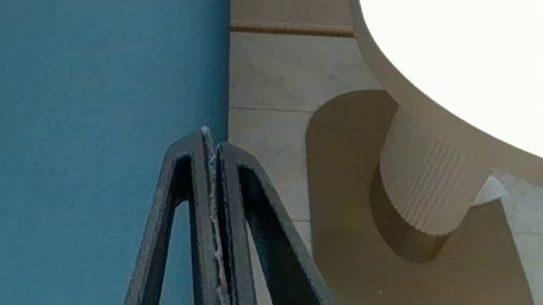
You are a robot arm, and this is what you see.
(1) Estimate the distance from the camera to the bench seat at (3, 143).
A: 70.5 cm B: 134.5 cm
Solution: A
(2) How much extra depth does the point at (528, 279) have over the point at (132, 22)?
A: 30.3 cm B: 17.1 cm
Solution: A
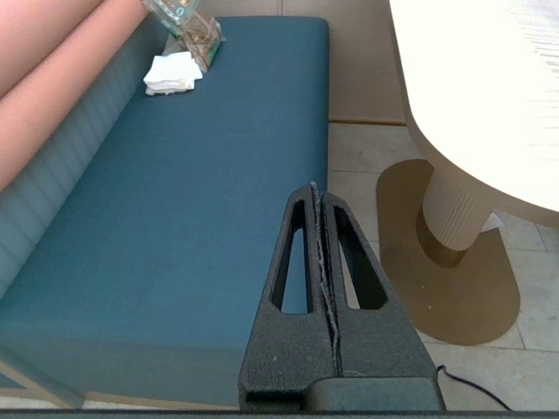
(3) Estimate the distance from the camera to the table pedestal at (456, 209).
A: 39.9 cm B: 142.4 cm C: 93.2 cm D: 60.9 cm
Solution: C
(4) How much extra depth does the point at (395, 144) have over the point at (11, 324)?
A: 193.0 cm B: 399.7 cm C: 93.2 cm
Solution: C
